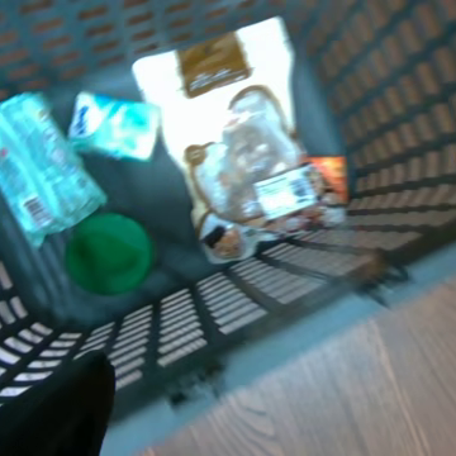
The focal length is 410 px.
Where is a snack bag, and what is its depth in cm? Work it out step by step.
Pixel: (217, 84)
Endpoints: (207, 42), (273, 240)
Span in the image = sqrt((273 - 207)^2 + (240 - 42)^2) = 209 px
Real span: about 21.3 cm
Distance from the camera = focal length * real span / span in the image = 410 * 21.3 / 209 = 41.8 cm
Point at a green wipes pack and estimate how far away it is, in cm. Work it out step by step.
Pixel: (115, 124)
Endpoints: (72, 120), (155, 135)
Span in the image = sqrt((155 - 72)^2 + (135 - 120)^2) = 84 px
Real span: about 7.6 cm
Distance from the camera = focal length * real span / span in the image = 410 * 7.6 / 84 = 37.1 cm
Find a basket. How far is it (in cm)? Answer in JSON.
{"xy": [440, 93], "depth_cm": 31.5}
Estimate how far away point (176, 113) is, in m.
0.411
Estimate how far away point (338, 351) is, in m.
0.490
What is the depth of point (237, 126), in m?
0.413
